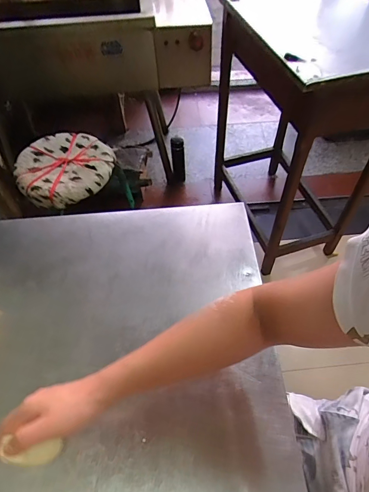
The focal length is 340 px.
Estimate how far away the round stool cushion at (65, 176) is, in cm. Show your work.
Opposite edges: (13, 171), (113, 171)
Actual span ≈ 33.7 cm
Apparent span = 113 − 13 = 100 px
Distance = focal length × actual span ÷ apparent span = 340 × 33.7 ÷ 100 = 114.6 cm
